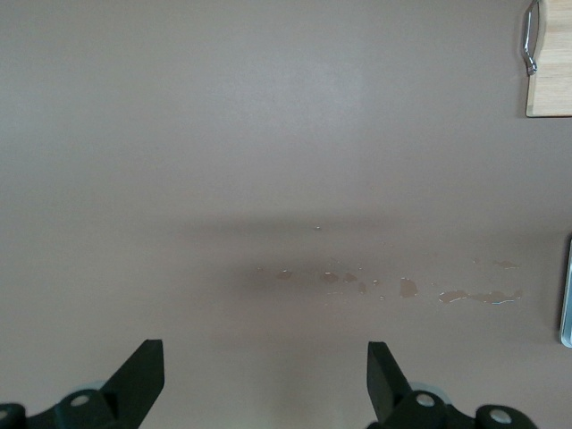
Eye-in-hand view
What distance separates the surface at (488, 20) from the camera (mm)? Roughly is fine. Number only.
498
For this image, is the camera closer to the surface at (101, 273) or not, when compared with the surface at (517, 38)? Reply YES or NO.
NO
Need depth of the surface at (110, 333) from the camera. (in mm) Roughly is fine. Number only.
606
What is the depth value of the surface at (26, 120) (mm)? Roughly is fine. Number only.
535
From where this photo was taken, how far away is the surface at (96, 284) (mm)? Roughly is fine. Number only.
588
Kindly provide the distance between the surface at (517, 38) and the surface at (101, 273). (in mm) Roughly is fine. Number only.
748
